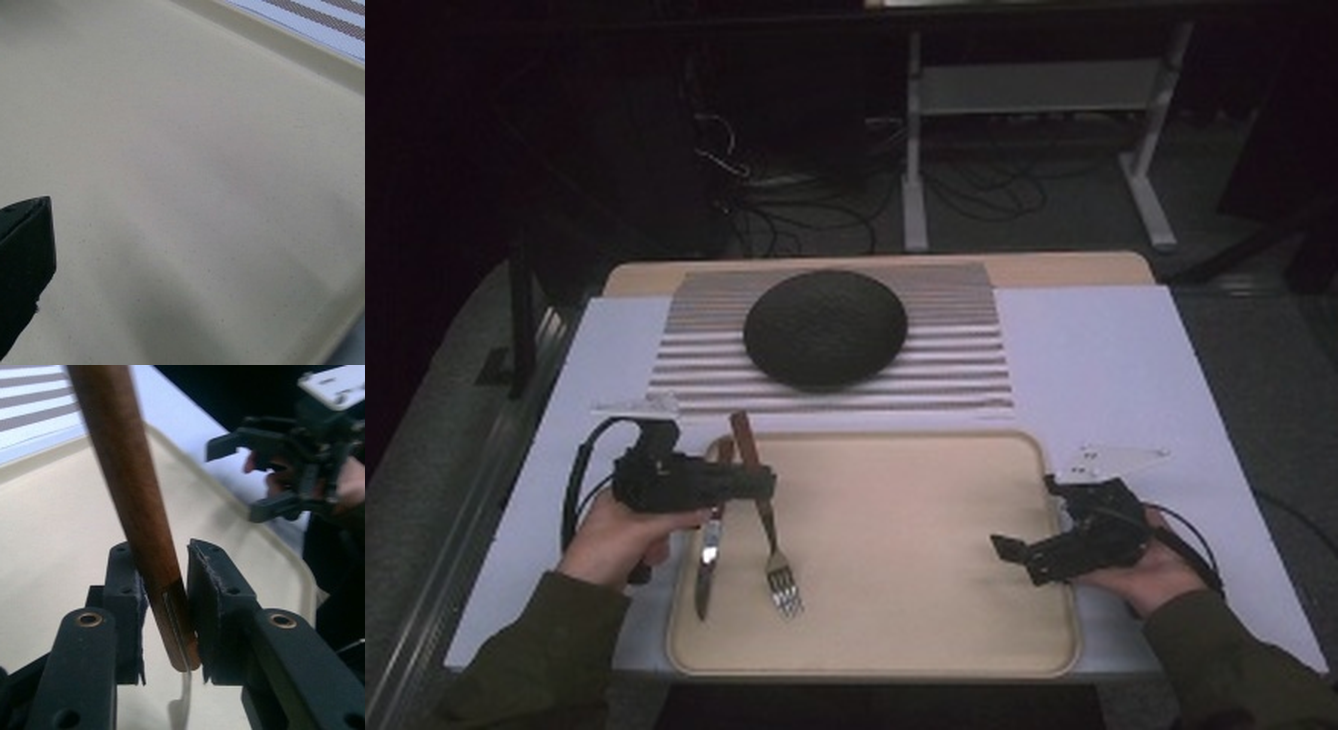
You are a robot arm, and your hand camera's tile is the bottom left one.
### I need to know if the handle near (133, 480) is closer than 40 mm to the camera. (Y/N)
N.

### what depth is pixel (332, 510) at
Maybe 31.2 cm.

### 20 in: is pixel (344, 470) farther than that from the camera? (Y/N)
N.

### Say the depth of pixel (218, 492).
38.7 cm, roughly.

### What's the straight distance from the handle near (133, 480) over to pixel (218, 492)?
Close to 31.9 cm.

